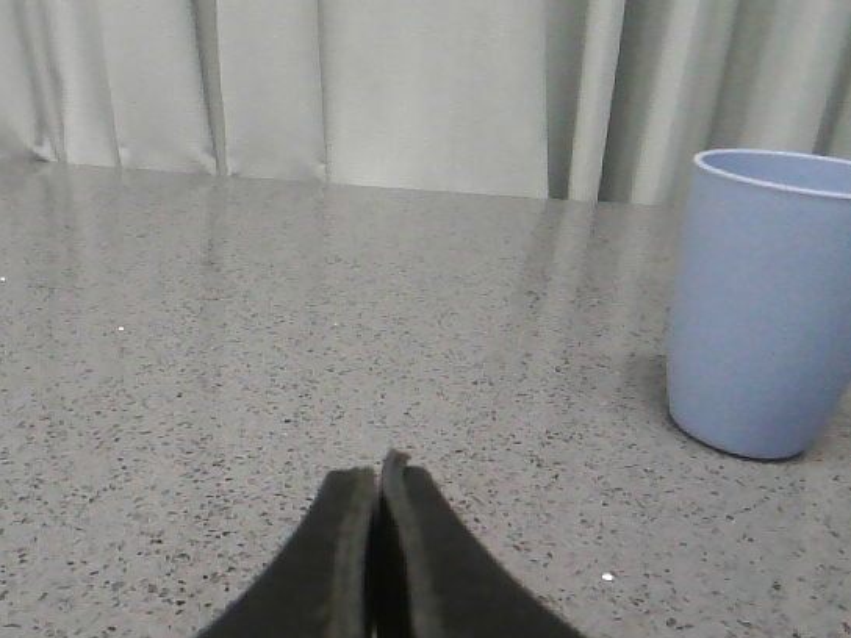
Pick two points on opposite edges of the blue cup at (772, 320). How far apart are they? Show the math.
Actual span ≈ 11.9 cm
Edge pixels: (757, 456), (791, 153)
Apparent span = √((791 − 757)² + (456 − 153)²) = 305 px
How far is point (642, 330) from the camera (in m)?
0.404
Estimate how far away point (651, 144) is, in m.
0.663
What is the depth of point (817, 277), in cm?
25.0
